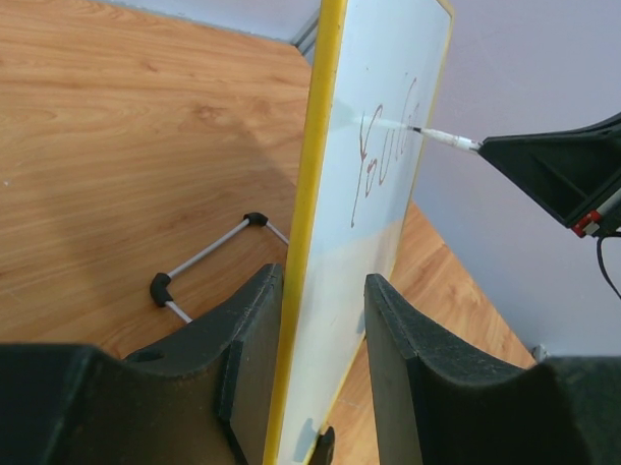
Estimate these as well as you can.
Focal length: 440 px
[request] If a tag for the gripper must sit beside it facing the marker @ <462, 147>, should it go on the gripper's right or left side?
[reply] right
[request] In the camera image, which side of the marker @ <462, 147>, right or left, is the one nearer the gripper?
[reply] left
